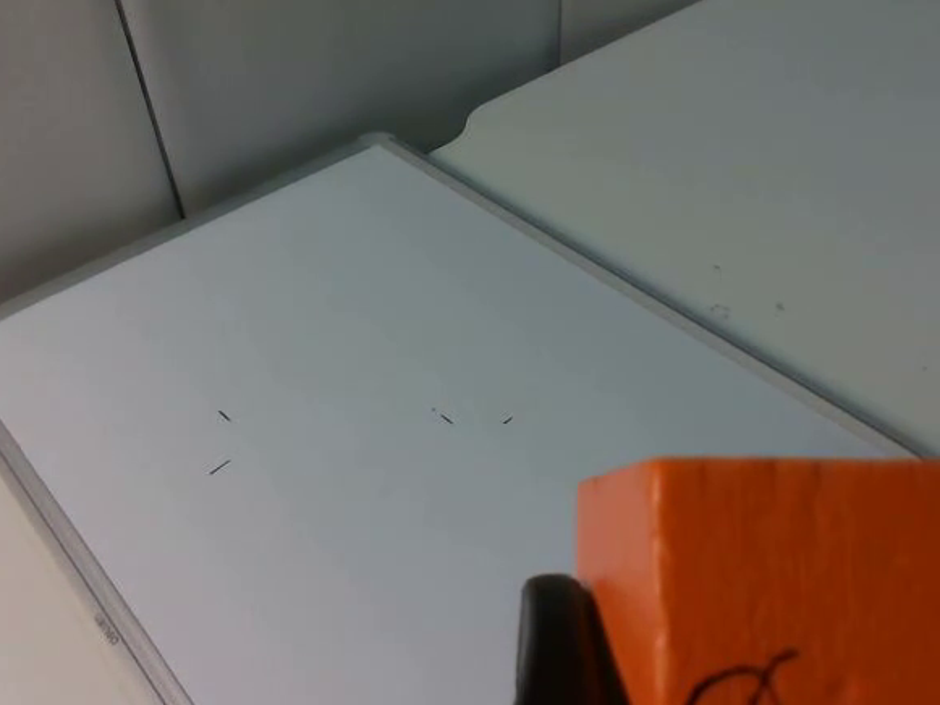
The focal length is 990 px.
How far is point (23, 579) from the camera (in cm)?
54.1
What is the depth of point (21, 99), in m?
0.68
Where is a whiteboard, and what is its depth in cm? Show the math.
Pixel: (304, 430)
Endpoints: (107, 610), (600, 272)
Apparent span = sqrt((600 - 107)**2 + (610 - 272)**2) = 598 px
Real span ~ 38.1 cm
Depth = focal length * real span / apparent span = 990 * 38.1 / 598 = 63.1 cm
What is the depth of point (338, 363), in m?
0.64
